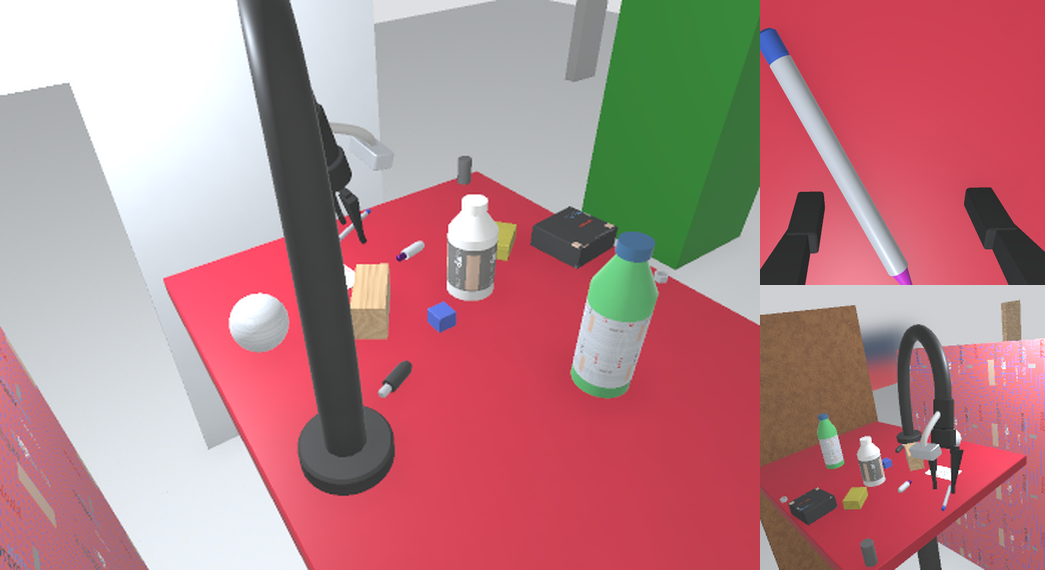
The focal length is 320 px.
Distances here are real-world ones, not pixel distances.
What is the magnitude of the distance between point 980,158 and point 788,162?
0.067m

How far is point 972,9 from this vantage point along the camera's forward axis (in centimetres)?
10.6

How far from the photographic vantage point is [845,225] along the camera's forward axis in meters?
0.117

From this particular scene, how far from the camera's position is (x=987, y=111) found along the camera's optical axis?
11.1 cm

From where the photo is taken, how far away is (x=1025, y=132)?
0.112m

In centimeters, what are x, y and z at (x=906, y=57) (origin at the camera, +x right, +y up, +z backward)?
(0.1, 2.8, -10.8)

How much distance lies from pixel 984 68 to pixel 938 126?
0.024 m

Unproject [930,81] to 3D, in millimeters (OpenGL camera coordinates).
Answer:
(9, 20, -109)

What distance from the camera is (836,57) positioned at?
0.108 meters

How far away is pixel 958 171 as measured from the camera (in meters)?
0.114

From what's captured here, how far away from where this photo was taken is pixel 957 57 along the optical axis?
0.108 m

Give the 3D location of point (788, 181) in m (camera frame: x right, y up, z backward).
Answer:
(-0.042, -0.015, -0.114)

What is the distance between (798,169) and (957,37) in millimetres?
70

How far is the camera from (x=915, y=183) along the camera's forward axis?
11.5cm

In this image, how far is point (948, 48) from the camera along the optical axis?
108 millimetres
